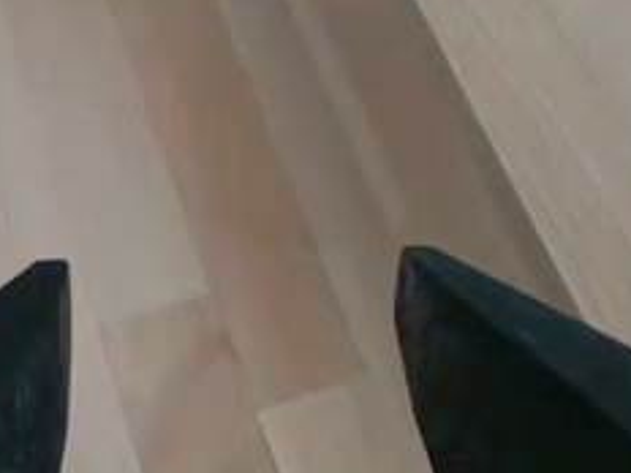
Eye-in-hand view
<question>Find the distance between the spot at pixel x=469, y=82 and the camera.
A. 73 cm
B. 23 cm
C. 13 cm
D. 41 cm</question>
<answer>B.</answer>
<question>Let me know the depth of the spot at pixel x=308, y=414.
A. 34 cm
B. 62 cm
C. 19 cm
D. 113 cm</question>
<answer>A.</answer>
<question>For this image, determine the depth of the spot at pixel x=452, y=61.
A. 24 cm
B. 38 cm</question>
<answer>A.</answer>
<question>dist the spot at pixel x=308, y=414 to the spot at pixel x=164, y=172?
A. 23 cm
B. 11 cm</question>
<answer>B.</answer>
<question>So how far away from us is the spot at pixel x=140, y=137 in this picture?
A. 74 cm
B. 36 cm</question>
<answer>B.</answer>
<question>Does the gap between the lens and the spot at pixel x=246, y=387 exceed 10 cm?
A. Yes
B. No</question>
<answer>A.</answer>
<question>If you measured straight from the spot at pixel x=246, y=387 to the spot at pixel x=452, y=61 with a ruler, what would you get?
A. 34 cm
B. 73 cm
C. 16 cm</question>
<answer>C.</answer>
